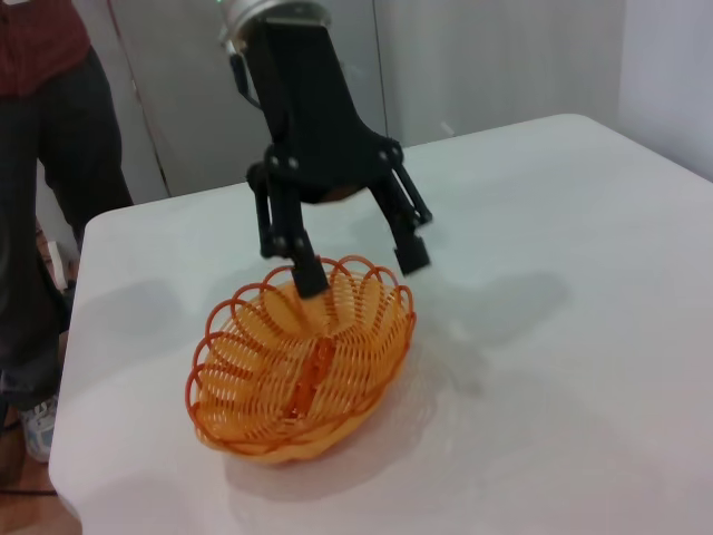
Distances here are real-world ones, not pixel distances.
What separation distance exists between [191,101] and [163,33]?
18.5 centimetres

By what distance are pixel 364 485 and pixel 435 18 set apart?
1.135 metres

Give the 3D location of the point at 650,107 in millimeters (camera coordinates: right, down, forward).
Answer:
(329, -186, 783)

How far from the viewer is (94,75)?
4.004 ft

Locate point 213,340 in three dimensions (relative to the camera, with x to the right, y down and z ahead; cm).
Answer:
(-10.9, 5.1, 49.0)

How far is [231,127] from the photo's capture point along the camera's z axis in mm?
1886

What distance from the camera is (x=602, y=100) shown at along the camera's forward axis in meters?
0.870

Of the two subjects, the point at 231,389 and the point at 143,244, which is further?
the point at 143,244

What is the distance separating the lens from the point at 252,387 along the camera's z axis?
458 mm

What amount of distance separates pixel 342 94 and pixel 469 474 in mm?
236

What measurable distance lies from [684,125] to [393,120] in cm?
110.3

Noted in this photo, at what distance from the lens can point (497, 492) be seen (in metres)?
0.388

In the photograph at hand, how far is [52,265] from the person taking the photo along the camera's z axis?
2.014m

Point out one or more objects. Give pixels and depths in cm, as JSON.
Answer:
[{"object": "person", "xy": [19, 190], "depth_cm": 118.1}]

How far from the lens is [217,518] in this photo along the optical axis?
38.7 cm

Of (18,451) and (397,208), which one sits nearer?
(397,208)

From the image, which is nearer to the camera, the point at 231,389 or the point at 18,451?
the point at 231,389

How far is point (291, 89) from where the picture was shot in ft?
1.258
